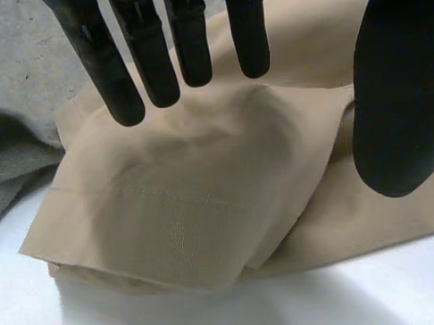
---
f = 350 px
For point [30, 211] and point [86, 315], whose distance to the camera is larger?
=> Point [30, 211].
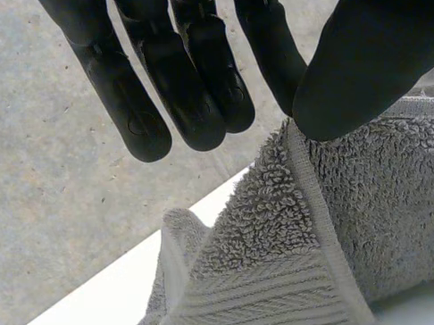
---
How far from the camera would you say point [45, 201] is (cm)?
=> Roughly 59.0 centimeters.
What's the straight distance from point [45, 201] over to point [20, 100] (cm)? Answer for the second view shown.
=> Roughly 16.6 centimeters.
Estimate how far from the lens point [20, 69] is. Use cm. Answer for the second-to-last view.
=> Roughly 62.2 centimeters.
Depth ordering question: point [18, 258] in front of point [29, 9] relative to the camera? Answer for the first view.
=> Yes.
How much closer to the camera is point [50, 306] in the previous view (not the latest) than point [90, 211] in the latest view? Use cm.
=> 35.8 centimeters.
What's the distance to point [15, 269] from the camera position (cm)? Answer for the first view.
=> Roughly 28.6 centimeters.
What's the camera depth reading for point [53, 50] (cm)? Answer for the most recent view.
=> Roughly 58.4 centimeters.
